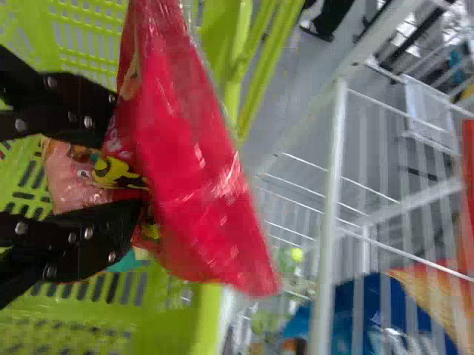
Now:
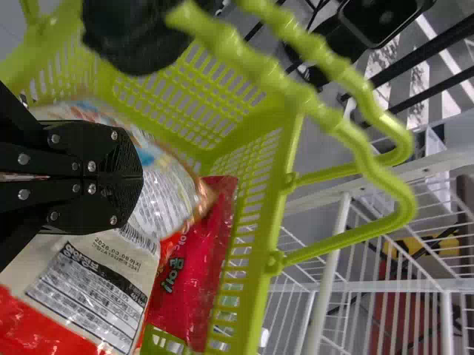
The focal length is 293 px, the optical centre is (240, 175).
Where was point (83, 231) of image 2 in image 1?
on the gripper
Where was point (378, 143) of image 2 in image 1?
[415, 72]
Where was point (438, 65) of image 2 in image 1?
out of view
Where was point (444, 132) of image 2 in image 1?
out of view
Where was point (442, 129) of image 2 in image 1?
out of view
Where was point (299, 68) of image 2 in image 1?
[302, 24]
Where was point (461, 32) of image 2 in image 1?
out of view
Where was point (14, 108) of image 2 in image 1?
on the gripper
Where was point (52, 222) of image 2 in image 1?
on the gripper
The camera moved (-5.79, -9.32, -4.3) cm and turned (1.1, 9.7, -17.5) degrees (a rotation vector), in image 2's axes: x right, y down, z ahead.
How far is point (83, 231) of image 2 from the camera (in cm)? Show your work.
In image 1: it moves with the camera, so can't triangulate
Depth ≈ 12.6 cm
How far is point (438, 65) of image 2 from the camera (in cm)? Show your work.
In image 1: out of view, so can't triangulate
Depth ≈ 387.4 cm
